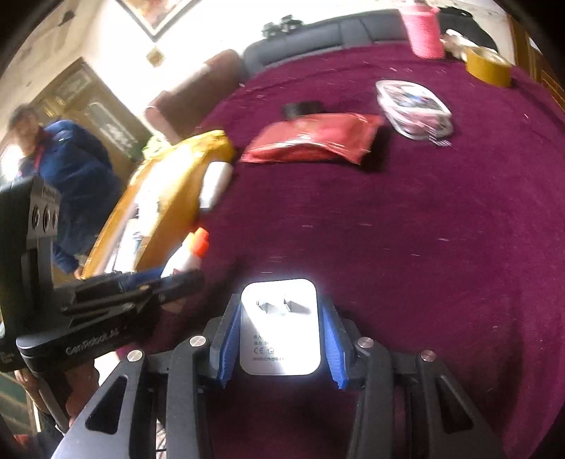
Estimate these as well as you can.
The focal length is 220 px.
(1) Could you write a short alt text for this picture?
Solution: A robot gripper holds a small white object above a table with a dark purple cloth and assorted items on it.
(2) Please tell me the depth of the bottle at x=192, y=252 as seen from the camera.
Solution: 163 mm
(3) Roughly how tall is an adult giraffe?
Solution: About 4.5 to 5.5 metres
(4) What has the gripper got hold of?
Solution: A white plug adapter
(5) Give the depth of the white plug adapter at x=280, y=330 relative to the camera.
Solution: 98 mm
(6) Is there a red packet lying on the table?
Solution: Yes, there is.
